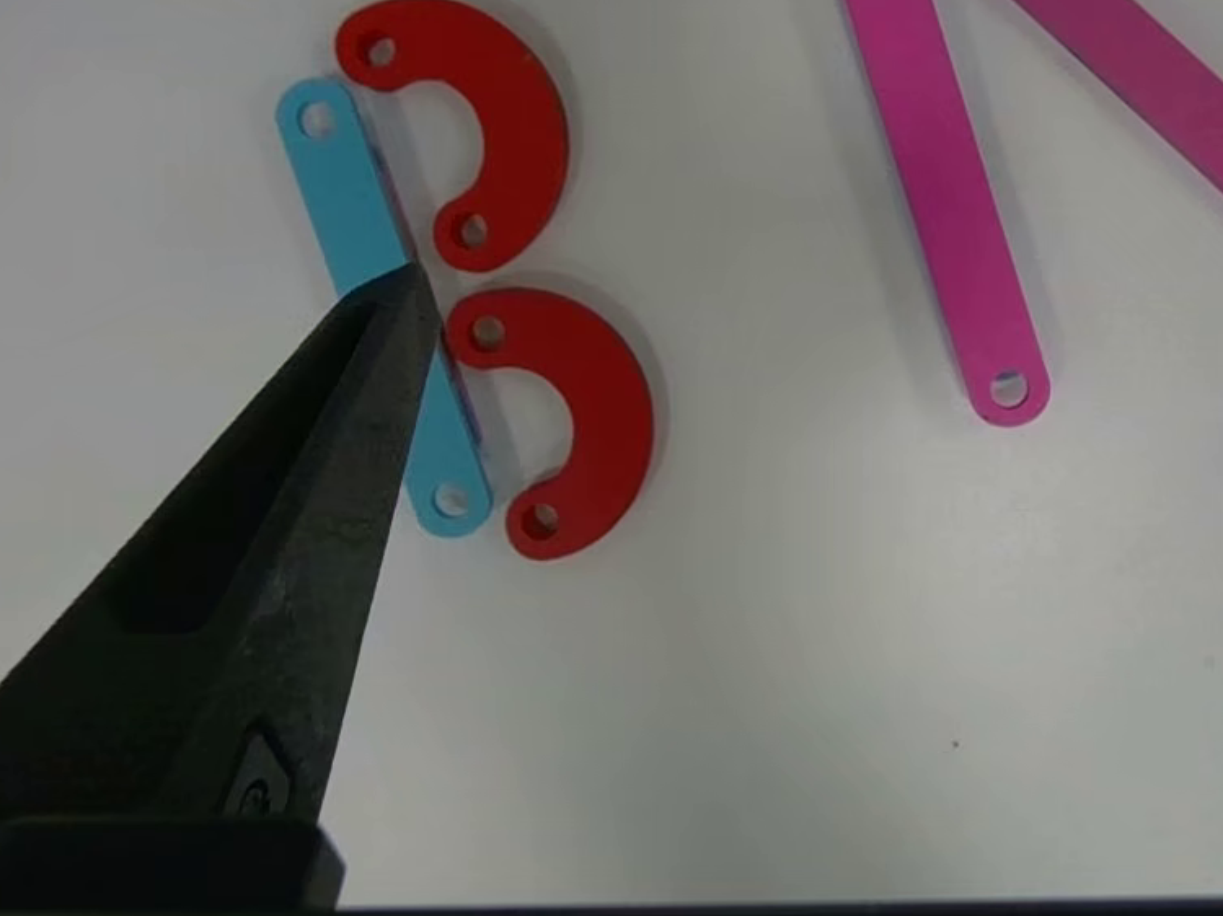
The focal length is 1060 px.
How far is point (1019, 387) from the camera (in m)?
0.271
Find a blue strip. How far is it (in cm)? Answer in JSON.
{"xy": [335, 162], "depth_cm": 26.2}
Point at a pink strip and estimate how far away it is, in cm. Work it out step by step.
Location: (936, 157)
Edges: (901, 177), (979, 153)
Span in the image = √((979 − 901)² + (177 − 153)²) = 82 px
Real span ≈ 2.0 cm
Distance from the camera = focal length × real span ÷ span in the image = 1060 × 2.0 ÷ 82 = 25.9 cm
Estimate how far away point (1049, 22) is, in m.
0.259
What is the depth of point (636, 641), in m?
0.284
